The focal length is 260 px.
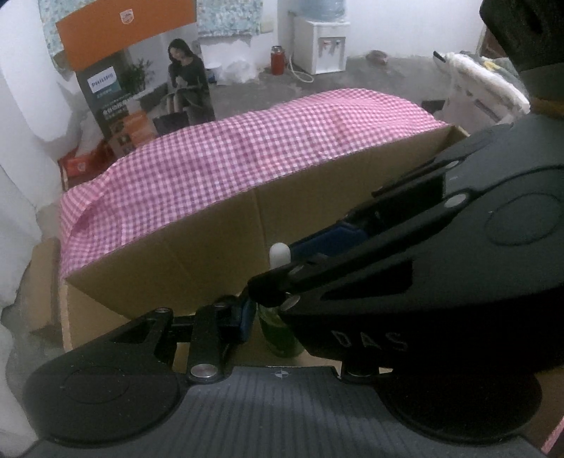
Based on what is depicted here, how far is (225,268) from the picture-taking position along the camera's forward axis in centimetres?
18.5

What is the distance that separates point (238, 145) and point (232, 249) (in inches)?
6.64

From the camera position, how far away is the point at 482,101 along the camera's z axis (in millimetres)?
422

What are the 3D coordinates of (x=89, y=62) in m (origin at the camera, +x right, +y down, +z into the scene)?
(-0.590, -0.515, 0.511)

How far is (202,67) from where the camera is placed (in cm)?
76.6

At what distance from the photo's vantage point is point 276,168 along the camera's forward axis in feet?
0.97

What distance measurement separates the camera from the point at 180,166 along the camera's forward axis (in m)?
0.28

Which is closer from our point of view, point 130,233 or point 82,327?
point 82,327

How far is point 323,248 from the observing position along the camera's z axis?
12.8cm

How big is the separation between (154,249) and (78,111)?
157.9 cm

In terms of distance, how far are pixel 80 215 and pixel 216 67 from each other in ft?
4.63

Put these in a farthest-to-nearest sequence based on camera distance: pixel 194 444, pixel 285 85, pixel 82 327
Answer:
pixel 285 85 > pixel 82 327 > pixel 194 444

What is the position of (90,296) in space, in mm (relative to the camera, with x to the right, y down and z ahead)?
(-118, 39, 126)

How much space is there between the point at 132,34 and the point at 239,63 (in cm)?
88.7

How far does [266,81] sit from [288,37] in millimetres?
366

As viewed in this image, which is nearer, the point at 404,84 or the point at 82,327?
the point at 82,327

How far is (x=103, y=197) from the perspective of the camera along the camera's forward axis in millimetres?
257

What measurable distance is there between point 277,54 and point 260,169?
4.498 ft

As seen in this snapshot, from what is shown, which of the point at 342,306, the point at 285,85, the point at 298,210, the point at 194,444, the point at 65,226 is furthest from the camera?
the point at 285,85

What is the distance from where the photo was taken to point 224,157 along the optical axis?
294mm

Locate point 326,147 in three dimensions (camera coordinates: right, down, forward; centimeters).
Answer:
(5.3, -10.5, 31.4)

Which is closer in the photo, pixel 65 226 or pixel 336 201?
pixel 336 201

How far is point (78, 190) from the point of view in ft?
0.87
